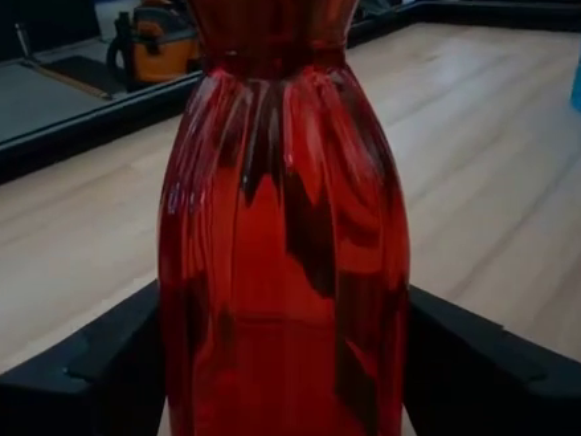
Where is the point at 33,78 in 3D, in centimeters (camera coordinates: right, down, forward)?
(-200.8, -109.2, 315.0)

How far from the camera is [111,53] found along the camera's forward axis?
2.652m

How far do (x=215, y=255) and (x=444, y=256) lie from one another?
4.82 inches

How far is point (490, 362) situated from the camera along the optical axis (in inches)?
2.68

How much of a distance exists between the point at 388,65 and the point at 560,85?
0.127 meters

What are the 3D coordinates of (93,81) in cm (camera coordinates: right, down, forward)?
(-142.5, -98.8, 296.4)

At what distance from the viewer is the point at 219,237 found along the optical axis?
72 millimetres

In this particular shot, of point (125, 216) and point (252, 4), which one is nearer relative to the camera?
point (252, 4)

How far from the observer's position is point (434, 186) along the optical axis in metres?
0.215

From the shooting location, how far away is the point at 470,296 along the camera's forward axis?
0.154m

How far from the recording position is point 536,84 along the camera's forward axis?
323mm

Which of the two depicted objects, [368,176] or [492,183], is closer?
[368,176]

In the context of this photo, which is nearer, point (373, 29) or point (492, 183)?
point (492, 183)

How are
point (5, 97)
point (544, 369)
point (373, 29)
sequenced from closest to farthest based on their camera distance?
point (544, 369), point (373, 29), point (5, 97)

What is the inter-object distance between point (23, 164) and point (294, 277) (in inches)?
9.19

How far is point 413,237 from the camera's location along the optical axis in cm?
18.1

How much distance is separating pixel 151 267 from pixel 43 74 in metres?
3.790

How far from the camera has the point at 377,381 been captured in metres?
0.078

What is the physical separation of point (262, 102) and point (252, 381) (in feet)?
0.156

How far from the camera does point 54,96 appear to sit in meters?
2.776

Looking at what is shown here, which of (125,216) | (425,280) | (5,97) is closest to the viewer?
(425,280)

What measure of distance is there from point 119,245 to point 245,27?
13.8 cm

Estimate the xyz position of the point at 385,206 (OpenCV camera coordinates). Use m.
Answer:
(0.016, -0.002, 0.076)
